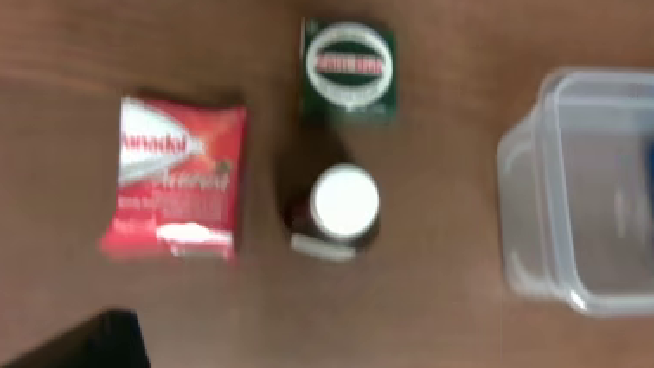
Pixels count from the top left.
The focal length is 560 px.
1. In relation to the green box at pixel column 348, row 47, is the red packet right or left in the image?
Left.
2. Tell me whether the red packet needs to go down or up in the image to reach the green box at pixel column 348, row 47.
Up.
